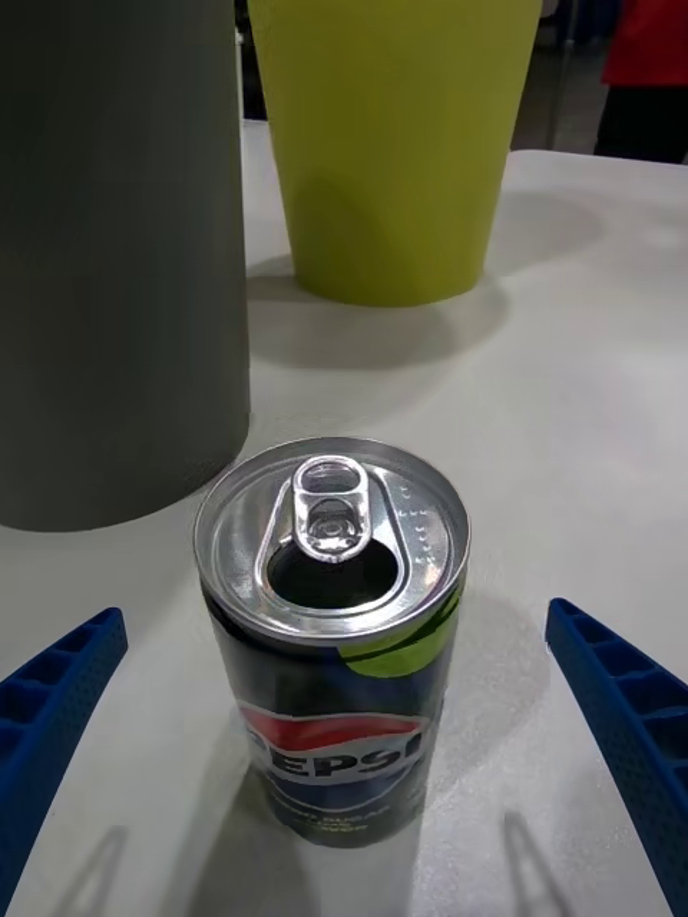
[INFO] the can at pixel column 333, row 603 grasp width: 47 mm
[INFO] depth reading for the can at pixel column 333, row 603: 99 mm
